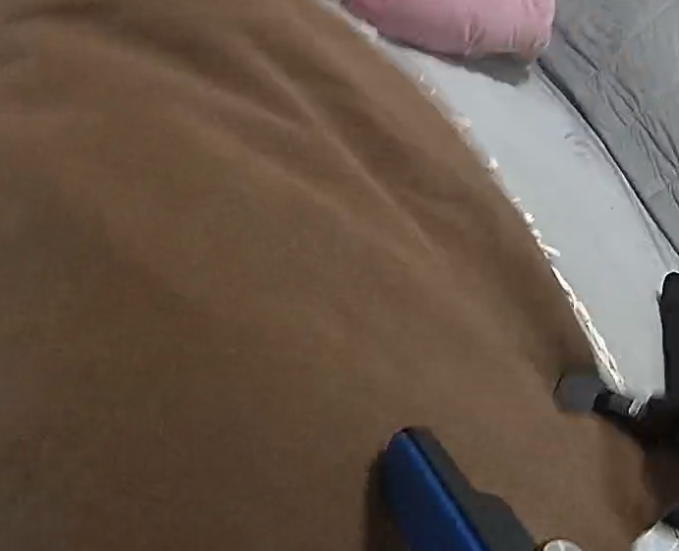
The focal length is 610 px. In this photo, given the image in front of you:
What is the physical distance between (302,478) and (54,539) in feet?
0.158

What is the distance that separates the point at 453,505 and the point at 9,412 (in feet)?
0.277

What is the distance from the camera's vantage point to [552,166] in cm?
75.1

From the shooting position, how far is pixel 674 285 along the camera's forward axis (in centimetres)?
75.6

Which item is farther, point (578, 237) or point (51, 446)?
point (578, 237)

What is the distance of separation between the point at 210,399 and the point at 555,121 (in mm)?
960

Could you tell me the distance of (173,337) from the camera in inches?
4.43

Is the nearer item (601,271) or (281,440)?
(281,440)

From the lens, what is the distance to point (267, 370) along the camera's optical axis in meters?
0.118

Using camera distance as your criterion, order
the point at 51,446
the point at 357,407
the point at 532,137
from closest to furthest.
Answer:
the point at 51,446, the point at 357,407, the point at 532,137

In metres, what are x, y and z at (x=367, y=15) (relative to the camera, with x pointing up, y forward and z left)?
(0.313, 0.694, -0.047)

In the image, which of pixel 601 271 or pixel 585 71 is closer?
pixel 601 271

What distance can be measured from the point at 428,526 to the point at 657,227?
1.174 metres

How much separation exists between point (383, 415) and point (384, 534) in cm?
2.6

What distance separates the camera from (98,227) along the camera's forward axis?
11.7cm

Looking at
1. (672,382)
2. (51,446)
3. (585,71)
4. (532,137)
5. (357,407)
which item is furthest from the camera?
(585,71)

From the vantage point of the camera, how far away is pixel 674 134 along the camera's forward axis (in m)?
1.082

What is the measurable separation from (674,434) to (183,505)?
27.6 cm

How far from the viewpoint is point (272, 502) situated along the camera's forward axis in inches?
4.21

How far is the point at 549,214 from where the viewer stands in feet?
2.061

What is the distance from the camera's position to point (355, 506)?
115mm

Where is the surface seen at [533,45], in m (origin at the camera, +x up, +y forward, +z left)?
(0.381, 0.954, -0.351)

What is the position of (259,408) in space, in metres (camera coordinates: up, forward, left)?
(-0.025, 0.114, 0.015)
